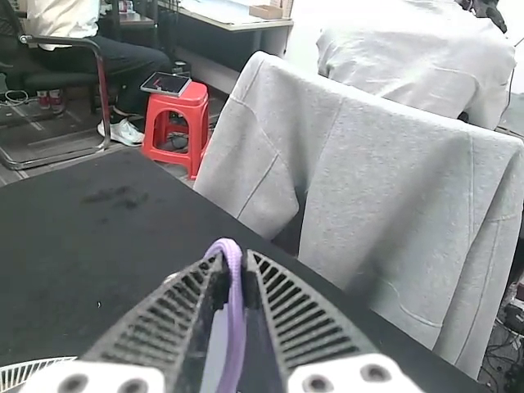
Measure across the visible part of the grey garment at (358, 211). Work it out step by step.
Real span ≈ 58.8 cm
Edges: (204, 160), (510, 262)
Span in the image = √((510 - 204)² + (262 - 160)²) = 323 px
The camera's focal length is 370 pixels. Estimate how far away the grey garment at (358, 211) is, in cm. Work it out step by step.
Depth = focal length · real span / span in the image = 370 · 58.8 / 323 = 67.4 cm
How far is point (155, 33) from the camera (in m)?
2.21
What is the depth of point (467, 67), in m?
0.83
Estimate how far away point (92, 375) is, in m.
0.07
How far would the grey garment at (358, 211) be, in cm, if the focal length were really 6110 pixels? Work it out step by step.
Depth = focal length · real span / span in the image = 6110 · 58.8 / 323 = 1112.3 cm
